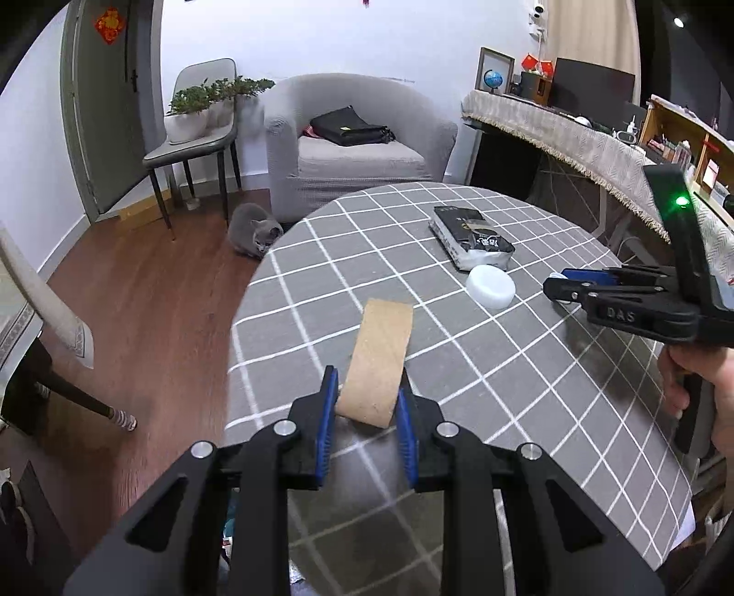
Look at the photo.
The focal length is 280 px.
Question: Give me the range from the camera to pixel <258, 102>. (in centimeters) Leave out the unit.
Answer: 110.8

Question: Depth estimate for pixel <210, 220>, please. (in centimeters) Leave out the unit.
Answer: 121.3

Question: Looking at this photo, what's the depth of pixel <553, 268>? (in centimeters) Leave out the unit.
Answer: 24.2

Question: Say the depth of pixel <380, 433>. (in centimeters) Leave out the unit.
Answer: 12.6

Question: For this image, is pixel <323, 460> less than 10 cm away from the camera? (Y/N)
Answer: Y

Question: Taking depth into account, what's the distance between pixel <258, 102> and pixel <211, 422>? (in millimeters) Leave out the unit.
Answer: 1453

